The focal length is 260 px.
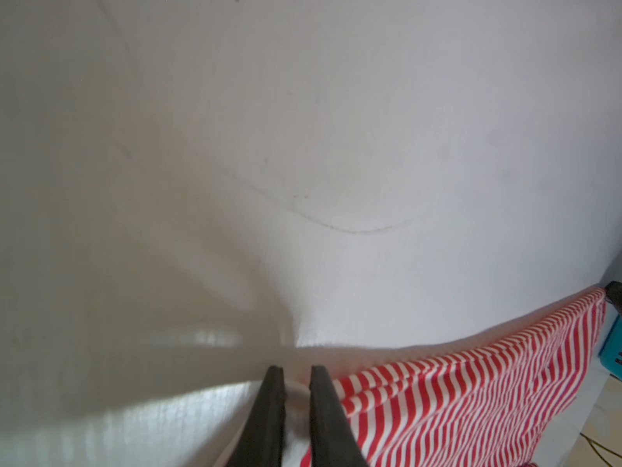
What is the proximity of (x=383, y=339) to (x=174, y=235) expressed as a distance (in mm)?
107

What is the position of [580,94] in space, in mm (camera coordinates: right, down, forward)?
(159, -77, 161)

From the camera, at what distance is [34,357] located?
61mm

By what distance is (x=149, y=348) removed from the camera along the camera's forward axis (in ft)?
0.246

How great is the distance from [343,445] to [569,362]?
36.6cm

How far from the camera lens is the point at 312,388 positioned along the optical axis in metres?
0.080

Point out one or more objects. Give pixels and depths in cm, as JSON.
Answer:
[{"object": "white-trimmed strap", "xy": [299, 390], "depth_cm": 10.4}]

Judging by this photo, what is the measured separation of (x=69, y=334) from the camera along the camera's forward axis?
0.210ft

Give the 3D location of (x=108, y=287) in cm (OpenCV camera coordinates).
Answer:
(-5.3, 1.3, 6.6)

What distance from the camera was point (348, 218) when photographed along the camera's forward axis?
0.098 m

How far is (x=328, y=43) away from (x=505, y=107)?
0.101 m

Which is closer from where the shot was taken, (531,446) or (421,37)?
(421,37)

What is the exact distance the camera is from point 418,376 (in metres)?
0.148

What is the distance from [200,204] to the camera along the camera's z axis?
72mm

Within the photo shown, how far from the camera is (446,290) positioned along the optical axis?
146 mm

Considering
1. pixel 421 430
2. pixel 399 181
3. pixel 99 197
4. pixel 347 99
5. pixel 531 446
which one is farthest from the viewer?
pixel 531 446

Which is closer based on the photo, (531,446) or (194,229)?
(194,229)

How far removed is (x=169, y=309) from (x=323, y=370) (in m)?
0.053
